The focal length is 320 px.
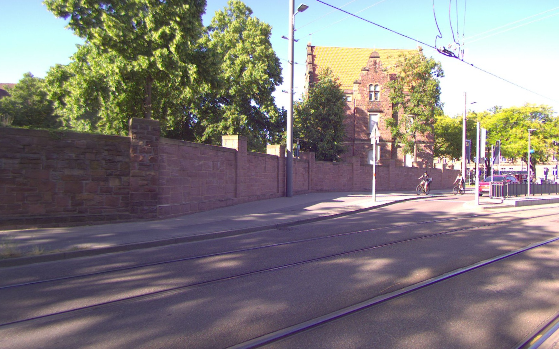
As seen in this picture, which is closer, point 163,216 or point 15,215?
point 15,215

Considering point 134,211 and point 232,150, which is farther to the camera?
point 232,150

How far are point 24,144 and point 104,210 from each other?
2301 mm

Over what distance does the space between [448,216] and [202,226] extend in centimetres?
889

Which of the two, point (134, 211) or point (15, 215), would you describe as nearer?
point (15, 215)

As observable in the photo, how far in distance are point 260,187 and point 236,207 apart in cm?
361

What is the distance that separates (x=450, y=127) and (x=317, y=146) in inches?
1796

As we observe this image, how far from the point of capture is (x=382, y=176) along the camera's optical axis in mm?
26645

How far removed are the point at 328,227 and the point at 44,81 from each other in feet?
55.1

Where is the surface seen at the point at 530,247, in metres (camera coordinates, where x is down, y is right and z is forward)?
(1.51, 5.42, 6.64)

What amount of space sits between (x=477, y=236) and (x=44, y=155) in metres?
10.8

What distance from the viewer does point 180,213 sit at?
32.8ft

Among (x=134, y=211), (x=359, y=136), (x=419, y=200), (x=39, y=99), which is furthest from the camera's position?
(x=39, y=99)

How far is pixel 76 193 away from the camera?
837 cm

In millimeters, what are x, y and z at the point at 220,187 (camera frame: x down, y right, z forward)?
(492, -2239, 12134)

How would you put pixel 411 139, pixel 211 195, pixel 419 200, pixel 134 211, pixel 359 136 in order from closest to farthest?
pixel 134 211 < pixel 211 195 < pixel 419 200 < pixel 411 139 < pixel 359 136

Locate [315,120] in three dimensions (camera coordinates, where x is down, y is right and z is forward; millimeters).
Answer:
(-4236, 3008, 25975)

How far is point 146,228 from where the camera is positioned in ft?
25.9

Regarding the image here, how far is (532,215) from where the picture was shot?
11767 millimetres

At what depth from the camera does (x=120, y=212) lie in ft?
28.6

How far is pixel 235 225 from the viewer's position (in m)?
8.50

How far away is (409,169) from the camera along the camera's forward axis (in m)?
29.4

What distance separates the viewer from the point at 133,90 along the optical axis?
17882 mm
